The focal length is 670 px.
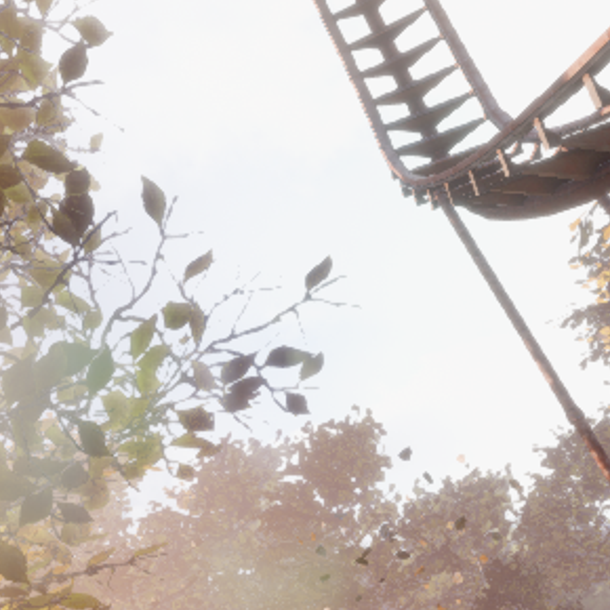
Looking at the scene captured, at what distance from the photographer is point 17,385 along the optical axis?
7638 millimetres

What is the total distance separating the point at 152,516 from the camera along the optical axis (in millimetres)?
74443

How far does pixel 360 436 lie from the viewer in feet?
196

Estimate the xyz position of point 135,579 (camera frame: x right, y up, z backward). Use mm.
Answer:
(-14310, -23189, -53554)

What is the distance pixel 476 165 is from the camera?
9.20 metres

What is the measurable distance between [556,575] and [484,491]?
11040 millimetres

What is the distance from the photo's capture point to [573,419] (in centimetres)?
881

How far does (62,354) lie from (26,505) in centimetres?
165

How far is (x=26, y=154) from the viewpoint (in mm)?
5745

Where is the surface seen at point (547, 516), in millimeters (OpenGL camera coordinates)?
(21818, -19453, -60703)

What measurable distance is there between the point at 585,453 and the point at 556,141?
61464mm

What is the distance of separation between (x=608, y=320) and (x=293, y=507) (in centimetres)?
3403

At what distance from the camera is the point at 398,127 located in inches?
585

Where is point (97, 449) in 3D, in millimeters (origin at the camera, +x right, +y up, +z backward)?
(-2299, -1613, -7156)

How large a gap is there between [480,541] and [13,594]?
6350 cm

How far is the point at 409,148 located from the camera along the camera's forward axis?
561 inches

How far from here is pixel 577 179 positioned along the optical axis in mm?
8854

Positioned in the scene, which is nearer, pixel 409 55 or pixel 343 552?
pixel 409 55

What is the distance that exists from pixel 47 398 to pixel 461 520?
11.0m
